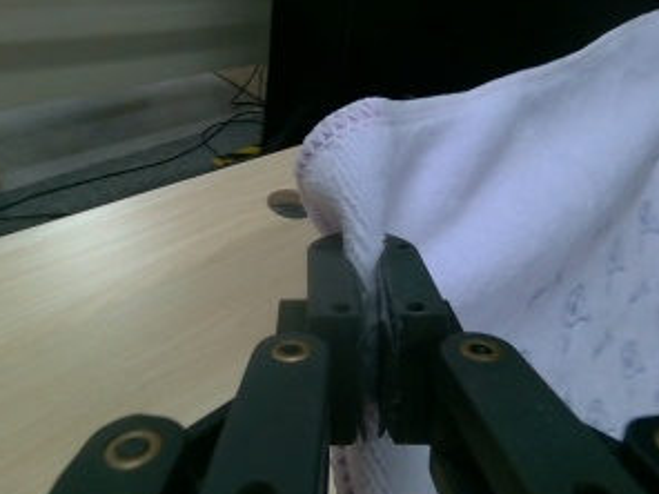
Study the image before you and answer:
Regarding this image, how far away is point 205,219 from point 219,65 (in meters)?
1.475

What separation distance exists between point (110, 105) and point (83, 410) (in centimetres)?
181.4

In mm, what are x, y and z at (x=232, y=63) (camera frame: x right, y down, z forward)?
(-362, -684, 1777)

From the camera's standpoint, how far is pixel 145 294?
0.357 meters

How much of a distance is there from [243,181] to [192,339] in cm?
20.8

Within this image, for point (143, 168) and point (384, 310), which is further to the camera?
point (143, 168)

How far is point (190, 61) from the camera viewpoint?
162.5cm

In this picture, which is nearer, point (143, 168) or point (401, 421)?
point (401, 421)

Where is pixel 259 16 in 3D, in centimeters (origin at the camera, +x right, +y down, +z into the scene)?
(-26.0, -84.9, 175.8)

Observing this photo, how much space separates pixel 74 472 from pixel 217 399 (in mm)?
267

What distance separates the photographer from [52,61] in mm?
1276

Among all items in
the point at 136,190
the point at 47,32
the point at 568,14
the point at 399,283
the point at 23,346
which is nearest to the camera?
the point at 399,283

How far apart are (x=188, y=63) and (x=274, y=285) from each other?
146.6cm

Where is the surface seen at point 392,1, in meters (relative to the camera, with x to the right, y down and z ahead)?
(0.171, -0.669, 1.311)

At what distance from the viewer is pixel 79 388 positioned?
29.1 cm

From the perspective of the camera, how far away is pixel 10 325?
313 mm

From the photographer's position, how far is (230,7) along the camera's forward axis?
1.638m

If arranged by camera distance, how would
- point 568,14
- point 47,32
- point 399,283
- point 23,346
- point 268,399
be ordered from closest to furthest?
point 268,399 < point 399,283 < point 23,346 < point 568,14 < point 47,32

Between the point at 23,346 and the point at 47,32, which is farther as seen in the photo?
the point at 47,32

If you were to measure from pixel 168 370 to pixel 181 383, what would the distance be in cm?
1.4

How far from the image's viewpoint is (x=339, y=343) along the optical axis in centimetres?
7.8

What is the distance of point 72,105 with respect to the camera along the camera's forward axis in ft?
5.778

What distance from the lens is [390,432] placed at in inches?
3.27
